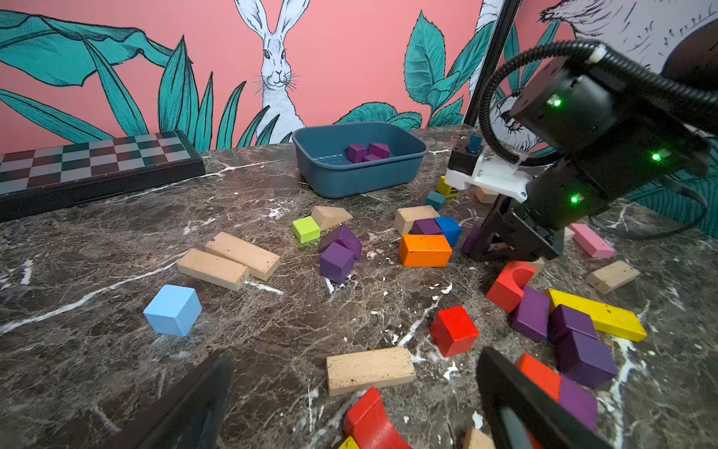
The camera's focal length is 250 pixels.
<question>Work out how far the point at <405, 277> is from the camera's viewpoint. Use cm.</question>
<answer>31.2 cm.</answer>
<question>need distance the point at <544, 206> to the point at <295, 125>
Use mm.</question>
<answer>Straight line: 530 mm.</answer>
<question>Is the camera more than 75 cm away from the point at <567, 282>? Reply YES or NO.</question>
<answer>NO</answer>
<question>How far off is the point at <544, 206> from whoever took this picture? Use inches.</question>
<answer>Looks like 9.9 in.</answer>
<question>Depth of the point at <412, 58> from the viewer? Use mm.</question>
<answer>About 663 mm.</answer>
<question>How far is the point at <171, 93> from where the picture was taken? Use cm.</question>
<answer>Close to 47.3 cm.</answer>
